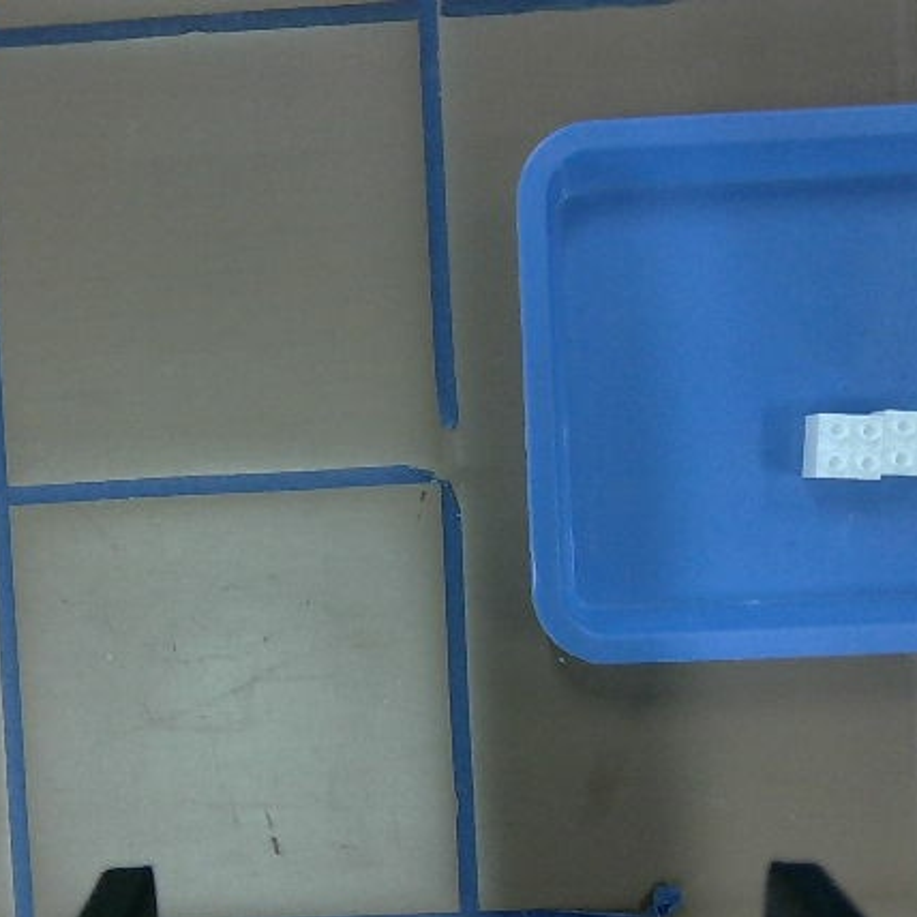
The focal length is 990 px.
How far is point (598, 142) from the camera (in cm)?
48.5
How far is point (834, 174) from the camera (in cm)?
50.8
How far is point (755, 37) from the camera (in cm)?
51.2
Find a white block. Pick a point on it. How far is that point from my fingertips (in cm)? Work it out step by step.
Where the fingertips would meet: at (466, 874), depth ~ 16.0 cm
White block: at (843, 444), depth ~ 49.5 cm
Forward = object depth - fingertip depth = 49.5 - 16.0 = 33.5 cm
Right of the fingertips ~ 21.4 cm
Down from the fingertips ~ -9.4 cm
Straight-line distance = sqrt(forward**2 + right**2 + down**2) = sqrt(33.5**2 + 21.4**2 + (-9.4)**2) = 40.8 cm
